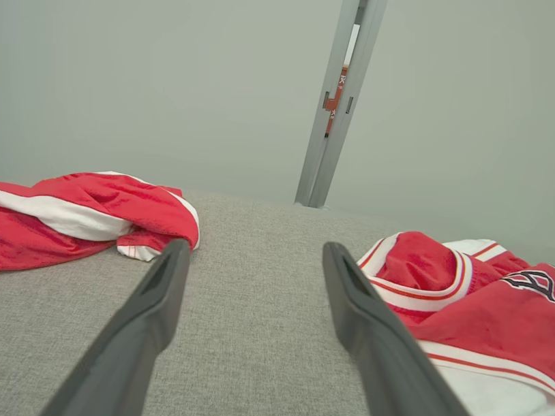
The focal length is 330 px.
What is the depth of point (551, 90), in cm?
68.1
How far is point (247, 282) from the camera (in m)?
0.304
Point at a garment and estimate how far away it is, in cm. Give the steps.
Pixel: (13, 227)
Edge pixels: (65, 176), (68, 261)
Span in pixels = sqrt((68 - 65)^2 + (261 - 176)^2) = 85 px
Physical span ≈ 8.0 cm
Depth = focal length * physical span / span in pixels = 330 * 8.0 / 85 = 31.1 cm
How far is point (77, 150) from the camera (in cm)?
76.3
